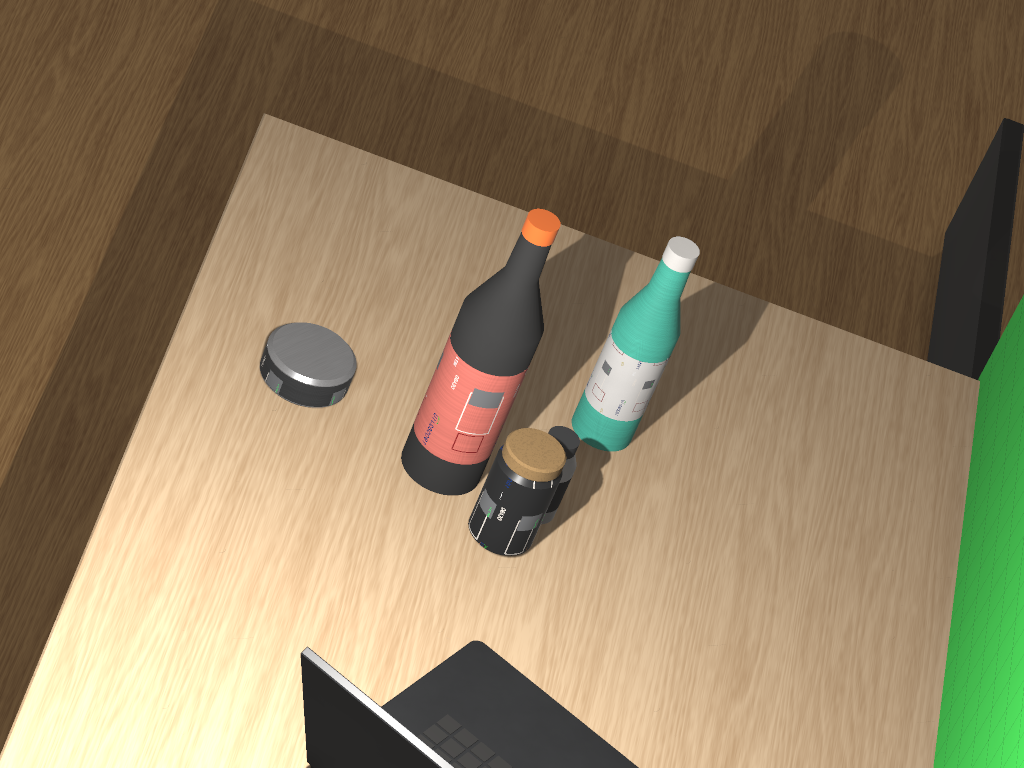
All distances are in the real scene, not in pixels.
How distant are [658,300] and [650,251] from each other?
1566 millimetres

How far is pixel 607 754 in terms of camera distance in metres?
3.157

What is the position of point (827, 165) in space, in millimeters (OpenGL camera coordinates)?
(445, 308, -5212)

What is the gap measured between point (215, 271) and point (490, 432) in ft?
1.132

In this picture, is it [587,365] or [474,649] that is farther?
[587,365]

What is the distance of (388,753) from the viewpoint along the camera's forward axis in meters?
2.879

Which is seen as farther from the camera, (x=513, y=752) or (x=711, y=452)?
(x=711, y=452)

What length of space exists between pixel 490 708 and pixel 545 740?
0.054 m

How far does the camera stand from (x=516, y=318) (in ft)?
10.601

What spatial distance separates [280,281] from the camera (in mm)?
3504

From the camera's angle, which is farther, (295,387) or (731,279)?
(731,279)

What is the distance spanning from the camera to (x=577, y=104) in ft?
16.828

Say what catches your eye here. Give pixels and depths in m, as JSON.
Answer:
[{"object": "jar", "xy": [517, 492], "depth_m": 3.262}, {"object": "bottle", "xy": [635, 354], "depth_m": 3.395}]

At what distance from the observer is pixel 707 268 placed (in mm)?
4945

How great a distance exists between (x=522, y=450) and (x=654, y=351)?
0.656 feet

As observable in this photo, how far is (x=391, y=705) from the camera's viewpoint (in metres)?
3.118

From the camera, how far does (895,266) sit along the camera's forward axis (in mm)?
5084

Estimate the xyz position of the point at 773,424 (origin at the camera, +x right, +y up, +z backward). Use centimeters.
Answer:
(25.3, -3.9, -358.1)
